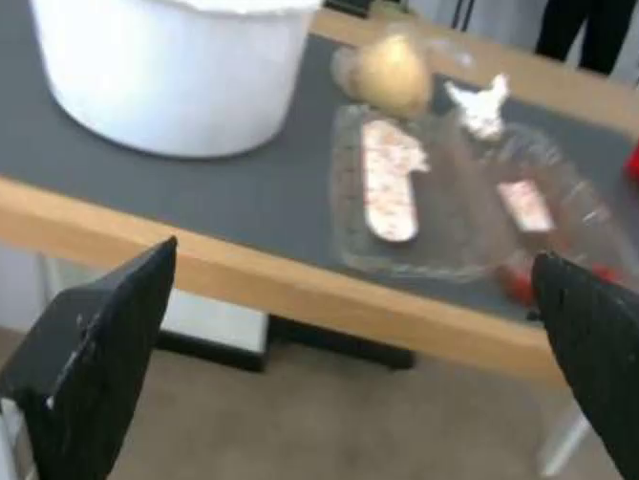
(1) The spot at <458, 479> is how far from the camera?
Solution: about 46.9 inches
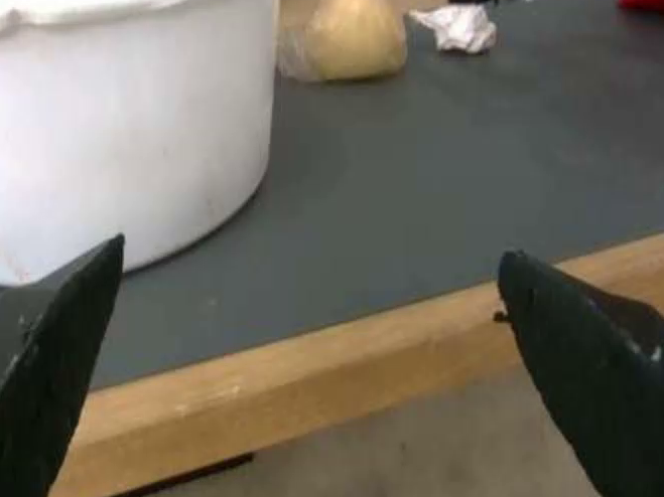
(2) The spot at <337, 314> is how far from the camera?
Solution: about 7.7 inches
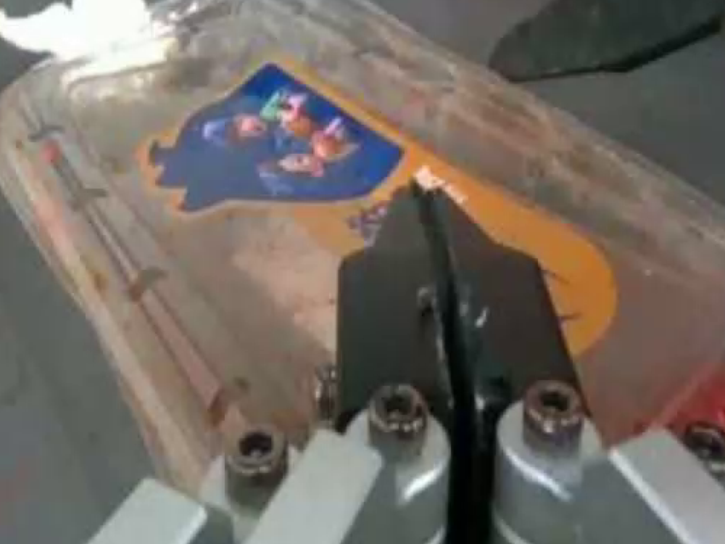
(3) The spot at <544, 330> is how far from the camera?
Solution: about 4.4 inches
